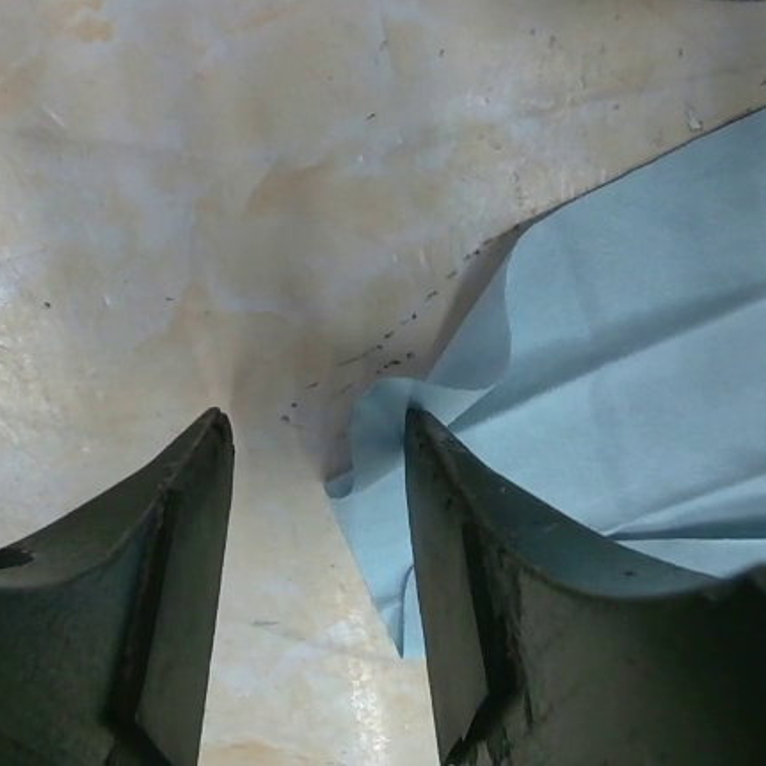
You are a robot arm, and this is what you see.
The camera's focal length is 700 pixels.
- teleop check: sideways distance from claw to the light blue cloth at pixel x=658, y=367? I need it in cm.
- right 8.0 cm
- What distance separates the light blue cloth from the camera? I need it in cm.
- 16.3 cm
